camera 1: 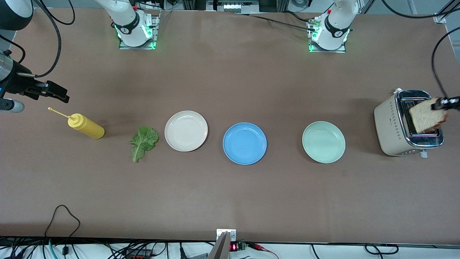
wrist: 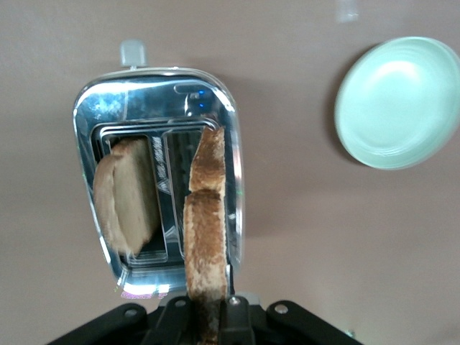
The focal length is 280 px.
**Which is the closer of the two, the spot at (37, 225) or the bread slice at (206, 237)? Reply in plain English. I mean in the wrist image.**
Going with the bread slice at (206, 237).

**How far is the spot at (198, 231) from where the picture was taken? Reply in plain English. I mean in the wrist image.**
It's about 12.1 centimetres away.

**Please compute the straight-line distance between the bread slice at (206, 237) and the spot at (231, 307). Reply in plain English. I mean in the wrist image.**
Estimated: 3.0 centimetres.

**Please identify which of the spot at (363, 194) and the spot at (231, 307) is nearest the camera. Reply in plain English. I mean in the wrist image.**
Closer: the spot at (231, 307)

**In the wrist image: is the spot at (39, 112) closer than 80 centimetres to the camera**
Yes

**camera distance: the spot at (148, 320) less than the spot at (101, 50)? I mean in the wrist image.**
Yes

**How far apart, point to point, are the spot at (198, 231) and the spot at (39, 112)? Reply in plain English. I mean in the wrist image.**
Somewhere around 41.6 centimetres.

